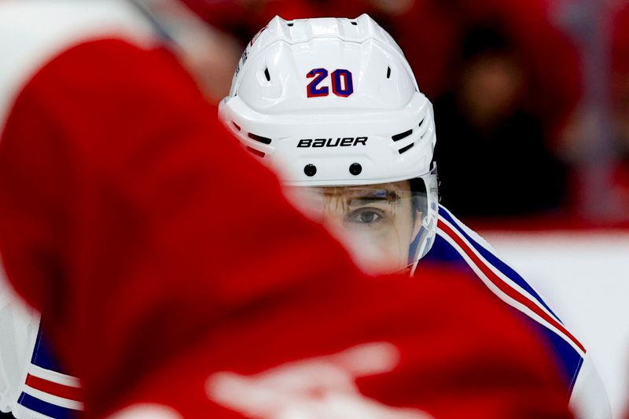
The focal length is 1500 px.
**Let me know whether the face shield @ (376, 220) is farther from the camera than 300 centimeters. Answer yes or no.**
no

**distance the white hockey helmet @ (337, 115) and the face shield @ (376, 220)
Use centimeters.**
approx. 11.3 centimeters

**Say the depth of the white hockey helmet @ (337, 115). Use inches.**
approx. 58.9 inches

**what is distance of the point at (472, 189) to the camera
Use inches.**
approx. 83.8 inches

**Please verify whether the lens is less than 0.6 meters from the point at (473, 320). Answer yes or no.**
no

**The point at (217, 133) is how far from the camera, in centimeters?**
approx. 83.8 centimeters

